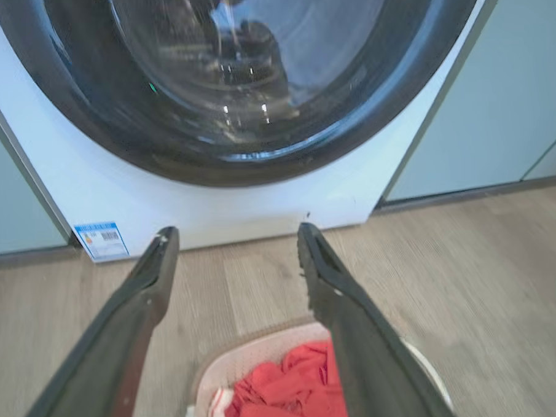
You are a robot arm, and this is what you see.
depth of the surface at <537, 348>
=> 61.8 cm
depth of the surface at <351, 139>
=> 44.9 cm
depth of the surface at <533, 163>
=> 79.3 cm
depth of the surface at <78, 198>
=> 43.7 cm
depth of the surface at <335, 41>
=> 37.5 cm
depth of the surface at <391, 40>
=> 36.7 cm
